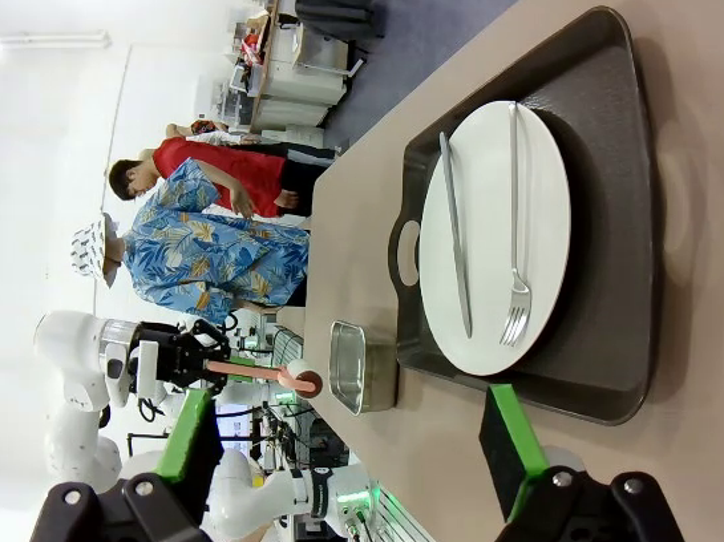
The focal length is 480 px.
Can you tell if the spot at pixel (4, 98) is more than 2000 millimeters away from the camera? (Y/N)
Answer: Y
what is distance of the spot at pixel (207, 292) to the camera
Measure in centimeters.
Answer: 169.8 centimeters
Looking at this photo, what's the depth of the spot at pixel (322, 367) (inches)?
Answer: 42.5 inches
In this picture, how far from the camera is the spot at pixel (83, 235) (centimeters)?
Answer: 161.6 centimeters
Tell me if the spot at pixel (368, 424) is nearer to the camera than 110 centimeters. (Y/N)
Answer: Y
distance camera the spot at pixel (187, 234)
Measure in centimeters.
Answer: 171.5 centimeters
